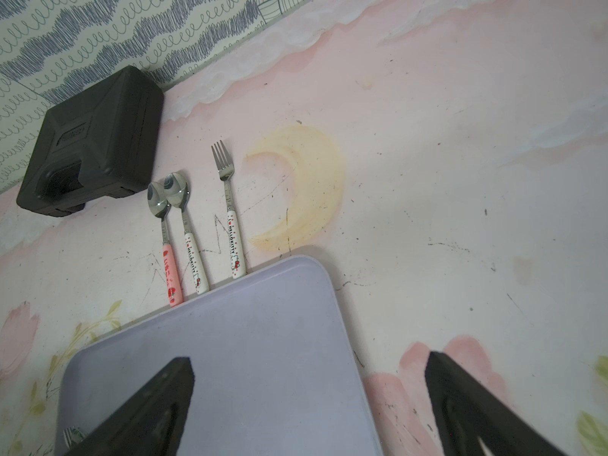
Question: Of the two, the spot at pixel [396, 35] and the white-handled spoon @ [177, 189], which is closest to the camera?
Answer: The spot at pixel [396, 35].

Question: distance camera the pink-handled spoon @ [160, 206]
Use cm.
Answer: 37.0 centimetres.

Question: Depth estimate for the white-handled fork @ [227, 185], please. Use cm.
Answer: 33.8 centimetres.

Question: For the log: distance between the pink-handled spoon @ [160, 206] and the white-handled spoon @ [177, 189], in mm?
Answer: 39 millimetres.

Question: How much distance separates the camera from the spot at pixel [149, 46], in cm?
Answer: 42.2 centimetres.

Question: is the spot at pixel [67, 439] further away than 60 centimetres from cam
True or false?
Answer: False.

